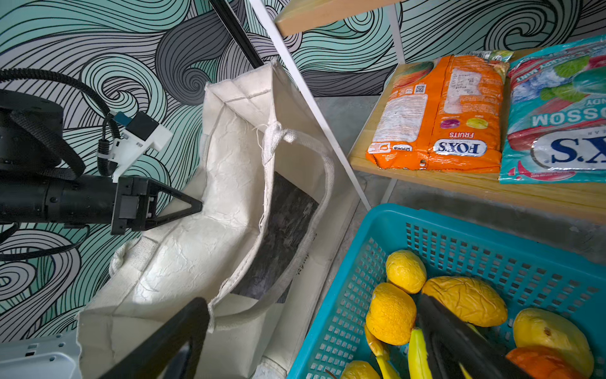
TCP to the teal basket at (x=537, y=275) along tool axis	8.8 centimetres
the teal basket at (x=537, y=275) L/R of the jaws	right
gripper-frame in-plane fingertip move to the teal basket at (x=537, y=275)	right 22.8 centimetres, down 8.2 centimetres
